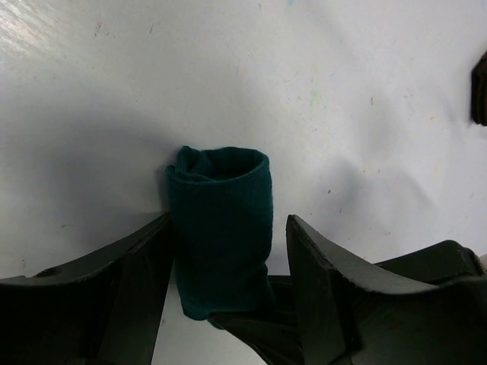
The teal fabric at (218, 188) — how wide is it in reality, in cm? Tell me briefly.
The breadth of the teal fabric at (218, 188) is about 4 cm.
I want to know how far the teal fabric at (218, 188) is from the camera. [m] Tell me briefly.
The teal fabric at (218, 188) appears at a camera distance of 0.12 m.
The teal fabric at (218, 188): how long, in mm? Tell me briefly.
The overall length of the teal fabric at (218, 188) works out to 79 mm.
